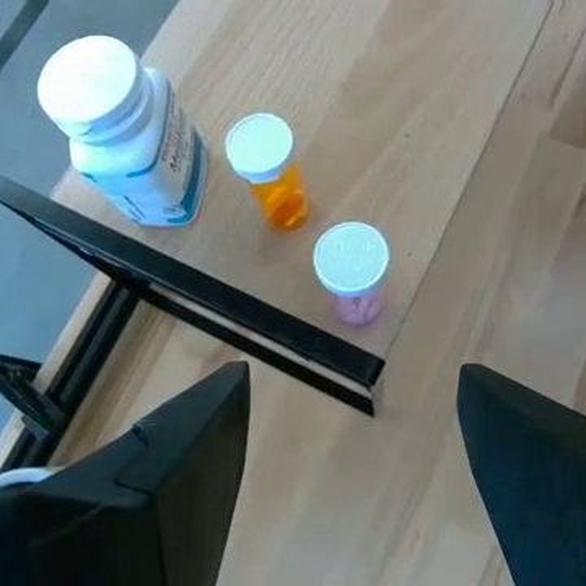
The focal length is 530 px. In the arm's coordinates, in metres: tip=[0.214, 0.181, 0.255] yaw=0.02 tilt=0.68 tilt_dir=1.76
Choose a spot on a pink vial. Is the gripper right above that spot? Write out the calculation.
Pink vial: at (354, 269)
Going straight down, the gripper lands at: (387, 446)
Offset right in the image ≈ -0.006 m
Offset up in the image ≈ 0.050 m
Image right, in the arm's axes = (cos(yaw), sin(yaw)) = (cos(0.02), sin(0.02)) = (1.000, 0.020)
Image up, in the arm's axes = (-sin(yaw), cos(yaw)) = (-0.020, 1.000)
Move = offset right × image right + offset up × image up = -0.006 × (1.000, 0.020) + 0.050 × (-0.020, 1.000) = (-0.007, 0.050) m
New position = tip + move = (0.214, 0.181) + (-0.007, 0.050) = (0.207, 0.231) m
Length of the move = √((-0.007)² + 0.050²) = 0.050 m
Lined up (within 0.02 m)? 0.050 ≥ 0.02, so no
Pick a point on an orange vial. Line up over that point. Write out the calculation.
Orange vial: at (267, 170)
Going straight down, the gripper lands at: (387, 446)
Offset right in the image ≈ -0.037 m
Offset up in the image ≈ 0.091 m
Image right, in the arm's axes = (cos(yaw), sin(yaw)) = (cos(0.02), sin(0.02)) = (1.000, 0.020)
Image up, in the arm's axes = (-sin(yaw), cos(yaw)) = (-0.020, 1.000)
Move = offset right × image right + offset up × image up = -0.037 × (1.000, 0.020) + 0.091 × (-0.020, 1.000) = (-0.039, 0.090) m
New position = tip + move = (0.214, 0.181) + (-0.039, 0.090) = (0.175, 0.271) m
Length of the move = √((-0.039)² + 0.090²) = 0.098 m
Lined up before moving (within 0.02 m)? 0.098 ≥ 0.02, so no
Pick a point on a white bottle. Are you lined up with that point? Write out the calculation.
White bottle: at (109, 131)
Going straight down, the gripper lands at: (387, 446)
Offset right in the image ≈ -0.095 m
Offset up in the image ≈ 0.104 m
Image right, in the arm's axes = (cos(yaw), sin(yaw)) = (cos(0.02), sin(0.02)) = (1.000, 0.020)
Image up, in the arm's axes = (-sin(yaw), cos(yaw)) = (-0.020, 1.000)
Move = offset right × image right + offset up × image up = -0.095 × (1.000, 0.020) + 0.104 × (-0.020, 1.000) = (-0.097, 0.102) m
New position = tip + move = (0.214, 0.181) + (-0.097, 0.102) = (0.117, 0.283) m
Length of the move = √((-0.097)² + 0.102²) = 0.141 m
Lined up (within 0.02 m)? 0.141 ≥ 0.02, so no
